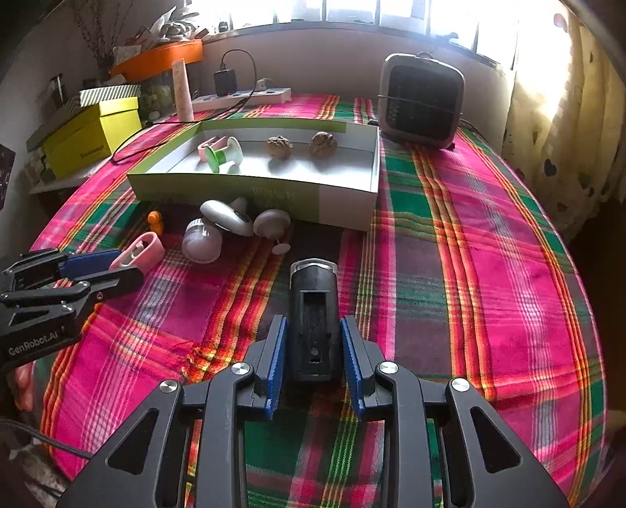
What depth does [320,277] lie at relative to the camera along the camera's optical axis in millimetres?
125

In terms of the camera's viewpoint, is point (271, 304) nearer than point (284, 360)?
No

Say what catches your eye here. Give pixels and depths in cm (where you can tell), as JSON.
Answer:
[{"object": "yellow box", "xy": [90, 136]}, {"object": "plaid tablecloth", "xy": [489, 242], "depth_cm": 17.2}]

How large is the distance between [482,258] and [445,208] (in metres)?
0.063

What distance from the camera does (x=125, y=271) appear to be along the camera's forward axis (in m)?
0.123

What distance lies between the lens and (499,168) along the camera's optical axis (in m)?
0.285

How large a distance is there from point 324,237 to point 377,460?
0.146 meters

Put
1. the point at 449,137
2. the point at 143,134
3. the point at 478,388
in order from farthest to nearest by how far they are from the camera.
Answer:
the point at 143,134 → the point at 449,137 → the point at 478,388

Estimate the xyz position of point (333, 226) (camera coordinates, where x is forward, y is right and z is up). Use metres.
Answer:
(0.179, 0.017, 0.027)

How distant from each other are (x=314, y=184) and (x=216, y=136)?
0.665ft

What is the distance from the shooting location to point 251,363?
8.2 centimetres

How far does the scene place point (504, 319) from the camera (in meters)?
0.126

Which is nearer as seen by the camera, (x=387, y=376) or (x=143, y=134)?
(x=387, y=376)

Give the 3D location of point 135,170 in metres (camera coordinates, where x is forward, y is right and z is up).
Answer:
(0.191, -0.185, 0.096)

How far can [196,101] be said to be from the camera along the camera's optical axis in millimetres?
448

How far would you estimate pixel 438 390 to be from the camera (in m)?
0.068

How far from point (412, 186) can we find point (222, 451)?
0.815ft

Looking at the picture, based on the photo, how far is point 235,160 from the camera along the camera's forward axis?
0.742 ft
